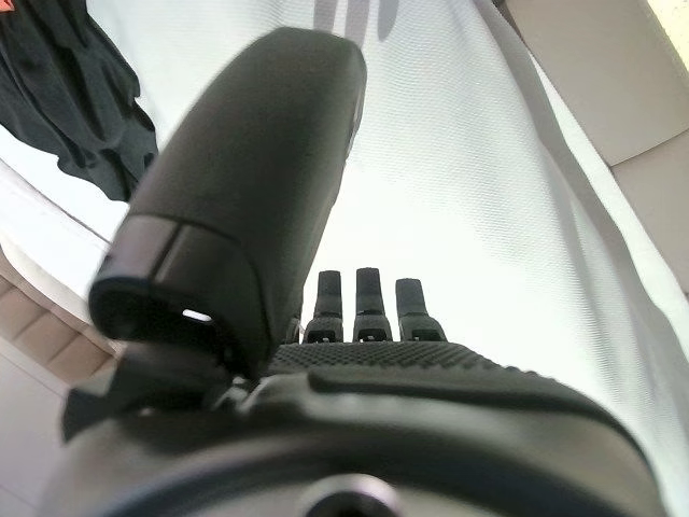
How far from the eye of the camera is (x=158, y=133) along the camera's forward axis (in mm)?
418

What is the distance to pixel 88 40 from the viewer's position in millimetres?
341

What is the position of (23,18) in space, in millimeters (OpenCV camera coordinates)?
(-288, -232, 315)

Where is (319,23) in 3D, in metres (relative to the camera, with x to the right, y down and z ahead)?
(0.001, -0.212, 0.301)

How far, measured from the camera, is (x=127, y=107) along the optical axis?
15.12 inches

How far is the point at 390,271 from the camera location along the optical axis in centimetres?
41.6

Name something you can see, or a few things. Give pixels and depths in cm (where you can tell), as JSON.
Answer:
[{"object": "black garment", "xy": [66, 86], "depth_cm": 34.8}, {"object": "pale bed cover", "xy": [463, 194]}]

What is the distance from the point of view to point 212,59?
337 millimetres

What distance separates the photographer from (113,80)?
36.2cm

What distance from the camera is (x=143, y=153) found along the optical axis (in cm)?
43.7

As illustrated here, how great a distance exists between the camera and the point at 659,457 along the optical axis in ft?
1.56
